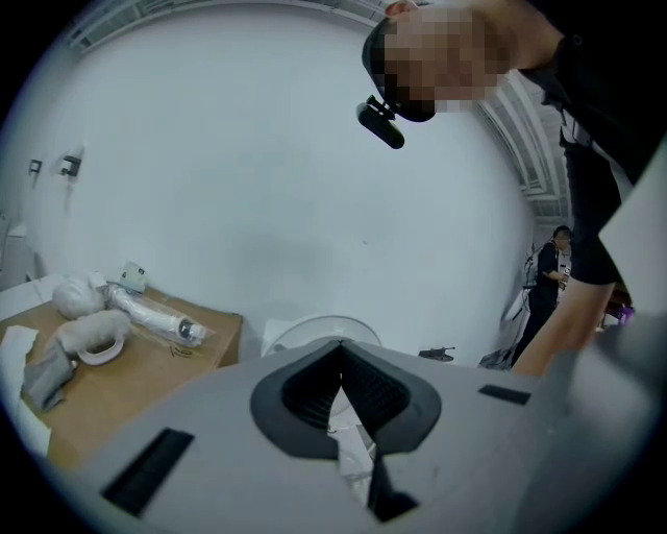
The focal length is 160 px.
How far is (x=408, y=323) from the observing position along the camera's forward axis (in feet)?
2.422

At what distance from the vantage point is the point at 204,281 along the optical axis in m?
0.453

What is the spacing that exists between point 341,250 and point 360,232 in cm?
10.6

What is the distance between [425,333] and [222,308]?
39.37 inches

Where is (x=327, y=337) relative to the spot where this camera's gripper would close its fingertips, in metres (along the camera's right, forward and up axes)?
(-0.029, 0.254, -0.122)

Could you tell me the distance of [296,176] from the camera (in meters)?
0.505

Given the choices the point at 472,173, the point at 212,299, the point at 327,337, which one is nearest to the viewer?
the point at 327,337

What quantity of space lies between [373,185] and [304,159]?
0.287 meters

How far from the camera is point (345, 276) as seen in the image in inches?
23.78

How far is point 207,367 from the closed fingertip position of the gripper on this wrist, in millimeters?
378

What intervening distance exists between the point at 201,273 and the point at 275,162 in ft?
1.533

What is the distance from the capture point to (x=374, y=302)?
0.660 m

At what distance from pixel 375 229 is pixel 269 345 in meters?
0.541

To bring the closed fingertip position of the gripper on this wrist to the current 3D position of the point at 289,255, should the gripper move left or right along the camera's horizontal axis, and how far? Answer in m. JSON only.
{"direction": "left", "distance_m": 0.171}

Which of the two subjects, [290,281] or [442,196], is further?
[442,196]

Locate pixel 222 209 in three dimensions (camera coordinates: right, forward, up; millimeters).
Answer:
(-382, 446, 190)

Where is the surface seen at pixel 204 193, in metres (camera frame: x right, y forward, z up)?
(-0.450, 0.418, 0.247)

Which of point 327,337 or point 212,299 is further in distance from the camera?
point 212,299

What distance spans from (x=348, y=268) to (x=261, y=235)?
0.340 metres

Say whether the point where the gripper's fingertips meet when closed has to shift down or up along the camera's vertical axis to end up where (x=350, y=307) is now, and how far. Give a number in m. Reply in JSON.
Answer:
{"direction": "down", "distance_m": 0.117}

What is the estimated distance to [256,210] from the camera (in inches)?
18.97

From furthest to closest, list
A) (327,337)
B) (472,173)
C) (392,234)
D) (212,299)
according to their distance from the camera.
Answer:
(472,173) → (392,234) → (212,299) → (327,337)

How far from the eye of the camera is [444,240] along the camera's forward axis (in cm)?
74.6

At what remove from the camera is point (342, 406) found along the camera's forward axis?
1.266ft

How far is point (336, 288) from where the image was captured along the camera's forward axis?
598mm

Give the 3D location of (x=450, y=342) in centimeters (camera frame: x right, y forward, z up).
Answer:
(80.8, 90.2, -54.5)

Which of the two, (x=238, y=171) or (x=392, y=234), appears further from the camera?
(x=392, y=234)
